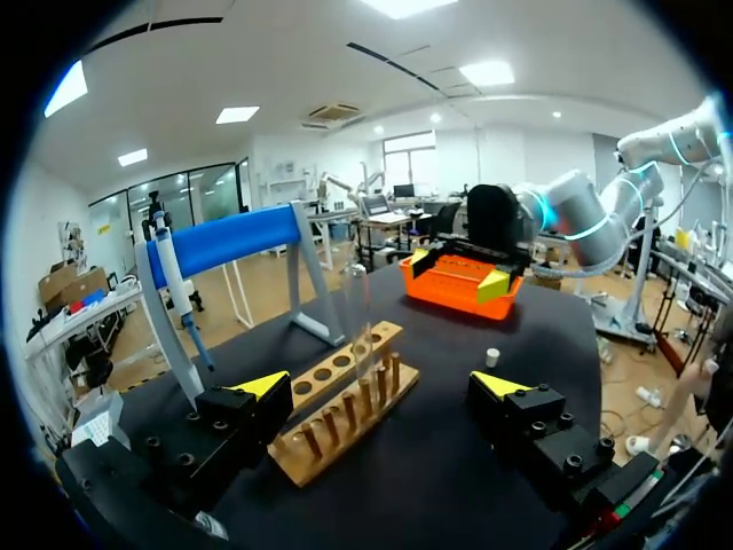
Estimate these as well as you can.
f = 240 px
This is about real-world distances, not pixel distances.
Going straight from pixel column 356, row 414 to pixel column 433, row 426 covers 10.1 centimeters.
Looking through the camera, pixel column 495, row 296 is about 22.4 centimeters away.
A string stretched from pixel column 320, row 85 to pixel column 495, row 296 would measure 350.5 centimeters.
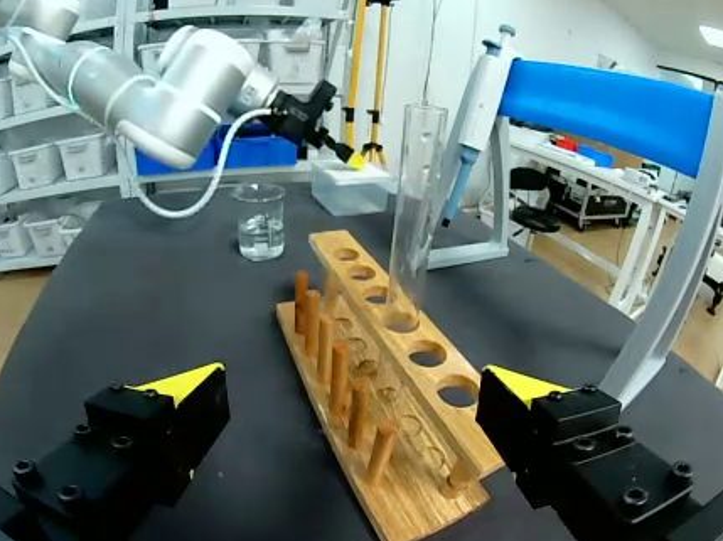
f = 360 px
Going straight from pixel column 191, row 342 to pixel column 521, row 155 covers 324.3 centimeters.
Looking through the camera, pixel column 344, row 108 is about 166.7 centimeters away.
A string stretched from pixel column 312, row 317 to pixel column 654, row 263 would measure 339.6 centimeters.
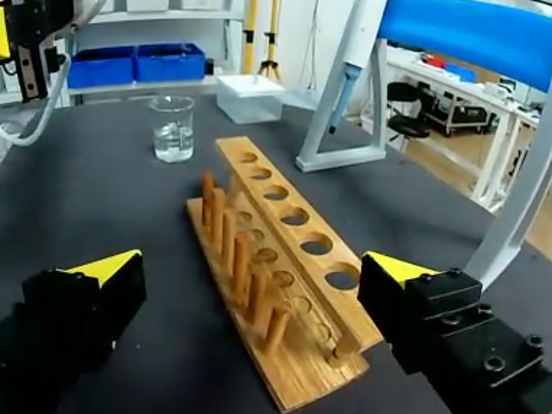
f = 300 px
Going straight from pixel column 460, row 139 to pixel column 263, row 180 covers 337.8 centimeters.
Looking through the camera, pixel column 403, row 75 is about 299.6 centimeters away.
A string stretched from pixel column 364, row 138 to pixel column 403, row 75 would measure 303.7 centimeters.
